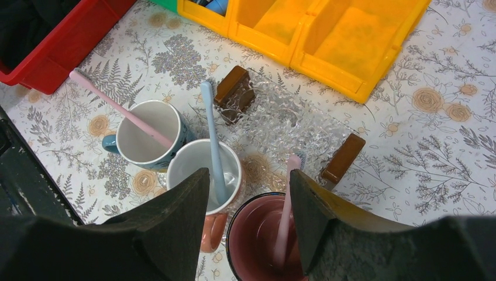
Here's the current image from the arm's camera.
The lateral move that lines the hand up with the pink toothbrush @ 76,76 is 0.18 metres to the left.
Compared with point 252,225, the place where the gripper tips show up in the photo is higher.
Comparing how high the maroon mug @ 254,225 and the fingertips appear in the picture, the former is lower.
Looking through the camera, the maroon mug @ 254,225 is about 0.25 metres away.
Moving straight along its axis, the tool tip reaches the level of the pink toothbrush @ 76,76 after 0.14 metres.
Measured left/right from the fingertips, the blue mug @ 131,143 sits 0.15 metres to the left.
